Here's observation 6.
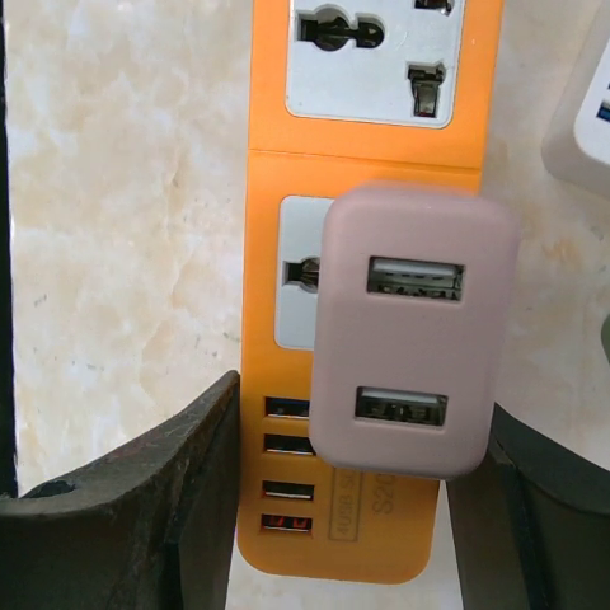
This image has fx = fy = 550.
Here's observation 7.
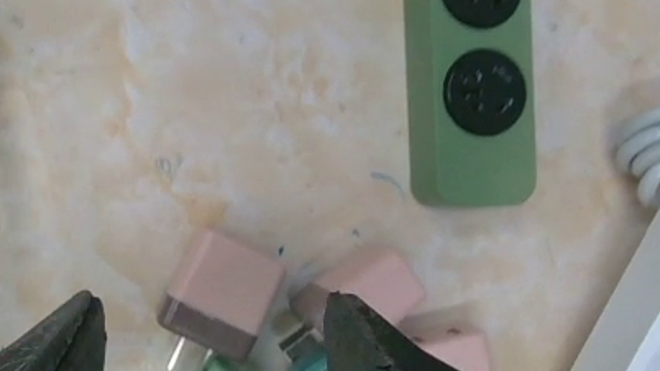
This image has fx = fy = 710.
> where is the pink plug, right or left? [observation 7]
Left
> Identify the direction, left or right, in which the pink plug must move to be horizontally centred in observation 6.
Left
